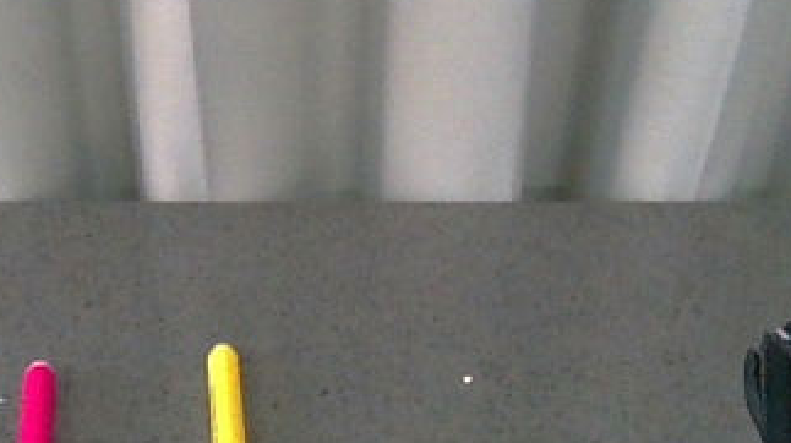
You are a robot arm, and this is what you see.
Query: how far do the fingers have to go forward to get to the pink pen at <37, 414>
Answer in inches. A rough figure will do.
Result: 10 inches
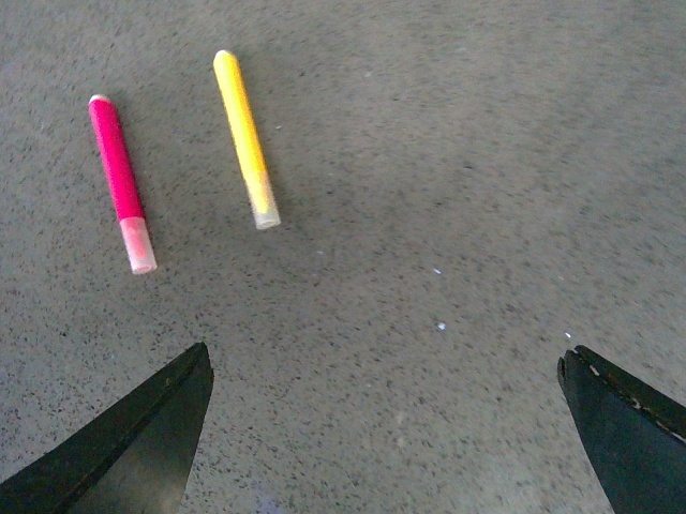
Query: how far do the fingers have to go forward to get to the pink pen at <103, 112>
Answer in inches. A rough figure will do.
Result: 9 inches
